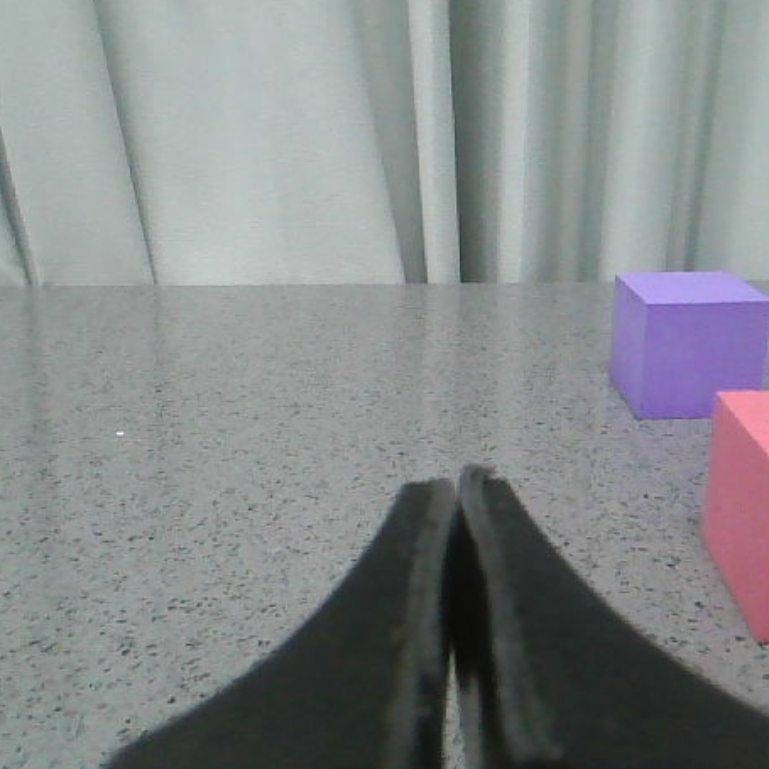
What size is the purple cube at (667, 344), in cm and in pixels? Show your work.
Actual span ≈ 7.9 cm
Edges: (612, 344), (768, 344)
Span in pixels = 768 - 612 = 156 px
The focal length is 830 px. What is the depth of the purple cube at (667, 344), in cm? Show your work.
Distance = focal length × actual span / span in pixels = 830 × 7.9 / 156 = 42.0 cm
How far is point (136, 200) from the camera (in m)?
0.637
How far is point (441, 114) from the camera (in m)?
0.624
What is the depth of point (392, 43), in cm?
62.3
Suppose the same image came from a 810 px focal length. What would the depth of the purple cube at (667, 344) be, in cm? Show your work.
Distance = focal length × actual span / span in pixels = 810 × 7.9 / 156 = 41.0 cm
